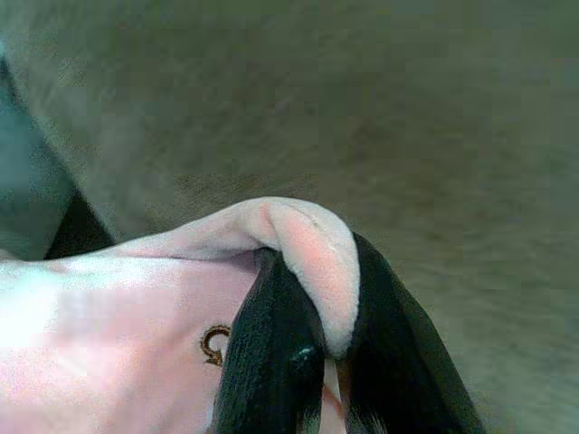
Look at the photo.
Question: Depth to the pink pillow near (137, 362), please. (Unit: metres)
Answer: About 0.105 metres.

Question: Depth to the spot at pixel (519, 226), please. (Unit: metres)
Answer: About 0.123 metres.

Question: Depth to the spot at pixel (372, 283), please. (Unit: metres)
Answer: About 0.067 metres.

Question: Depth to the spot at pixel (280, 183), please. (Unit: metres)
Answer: About 0.130 metres.

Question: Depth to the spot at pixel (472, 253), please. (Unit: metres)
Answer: About 0.120 metres.

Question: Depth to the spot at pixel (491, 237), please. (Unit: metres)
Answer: About 0.122 metres.

